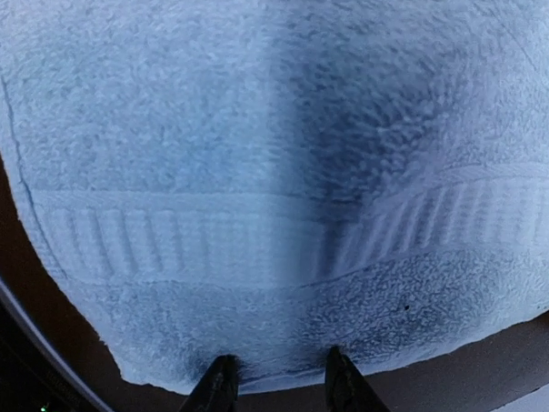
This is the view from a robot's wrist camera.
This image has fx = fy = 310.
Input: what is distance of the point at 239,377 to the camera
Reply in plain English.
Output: Along the camera's viewing axis, the point at 239,377 is 9.9 cm out.
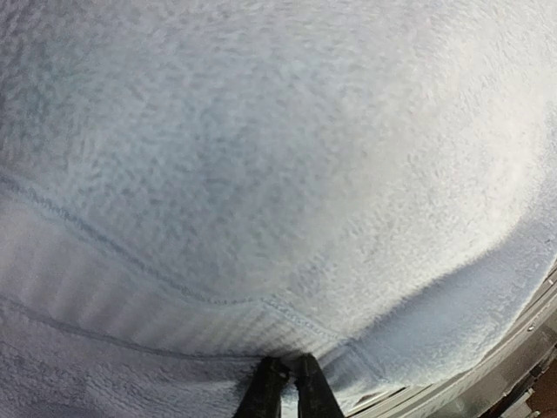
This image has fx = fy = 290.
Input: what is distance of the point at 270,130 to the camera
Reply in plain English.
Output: Along the camera's viewing axis, the point at 270,130 is 6.0 cm out.
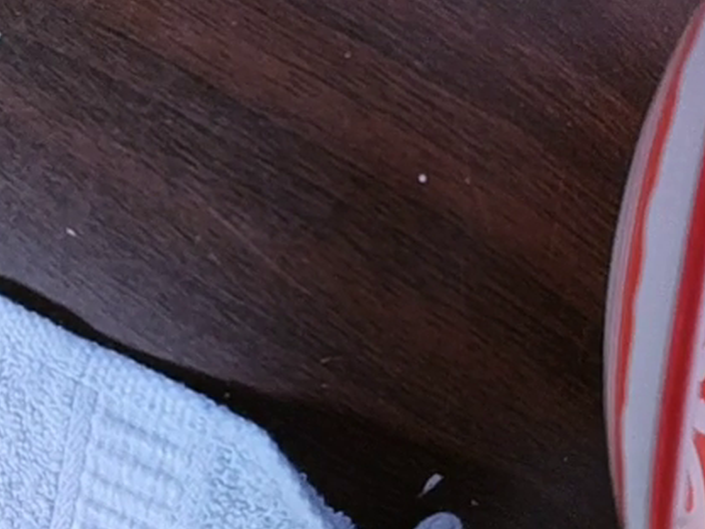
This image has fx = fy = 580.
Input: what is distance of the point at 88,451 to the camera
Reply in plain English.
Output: Along the camera's viewing axis, the point at 88,451 is 8.4 cm out.
